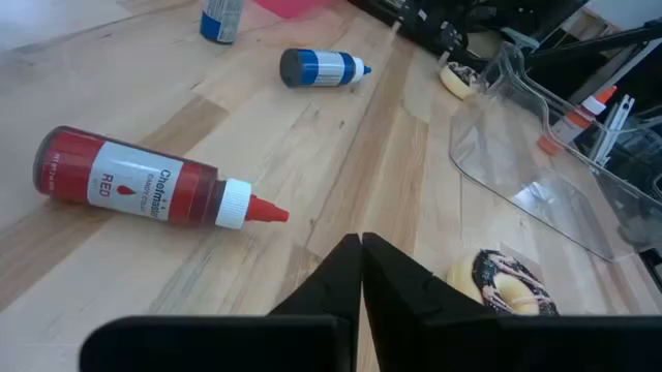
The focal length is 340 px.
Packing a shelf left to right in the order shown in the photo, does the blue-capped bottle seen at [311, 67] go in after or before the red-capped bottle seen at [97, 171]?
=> After.
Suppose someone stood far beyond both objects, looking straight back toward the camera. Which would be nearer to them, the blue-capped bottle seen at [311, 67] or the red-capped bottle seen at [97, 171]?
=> The blue-capped bottle.
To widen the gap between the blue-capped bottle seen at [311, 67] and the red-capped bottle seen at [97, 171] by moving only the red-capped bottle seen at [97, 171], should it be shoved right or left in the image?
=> Left.
